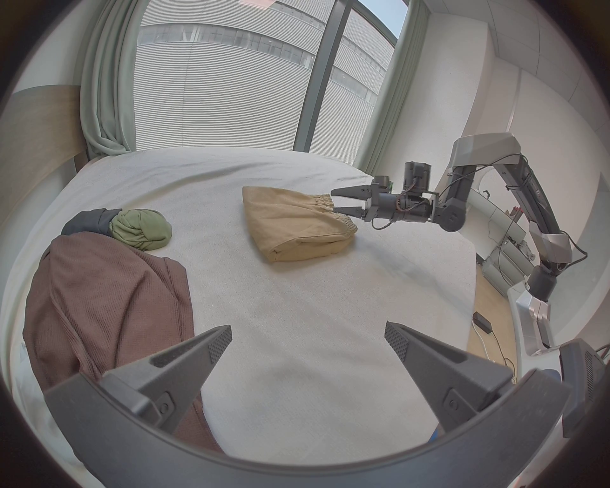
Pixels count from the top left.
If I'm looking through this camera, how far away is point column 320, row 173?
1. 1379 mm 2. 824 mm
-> 2
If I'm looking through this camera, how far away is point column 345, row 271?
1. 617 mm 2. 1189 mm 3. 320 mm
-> 3
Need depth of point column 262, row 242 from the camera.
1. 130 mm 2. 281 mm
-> 2
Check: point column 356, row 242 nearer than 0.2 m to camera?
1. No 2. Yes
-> 1
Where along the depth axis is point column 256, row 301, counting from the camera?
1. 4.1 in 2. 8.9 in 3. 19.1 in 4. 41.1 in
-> 2
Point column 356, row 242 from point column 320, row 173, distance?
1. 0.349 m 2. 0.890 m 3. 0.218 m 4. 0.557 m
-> 4
